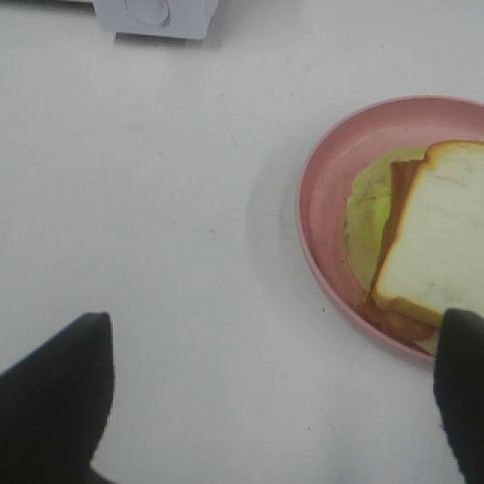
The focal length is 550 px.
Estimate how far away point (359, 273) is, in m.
0.357
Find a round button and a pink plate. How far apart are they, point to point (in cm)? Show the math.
Round button: at (146, 4), depth ≈ 45.2 cm
Pink plate: at (419, 121), depth ≈ 43.0 cm
Offset in the image plane ≈ 23.8 cm
Depth offset = 45.2 - 43.0 = 2.2 cm
Straight-line distance = √(offset in the image plane² + depth offset²) = √(23.8² + 2.2²) = 23.9 cm
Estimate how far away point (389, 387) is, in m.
0.338
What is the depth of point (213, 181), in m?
0.417
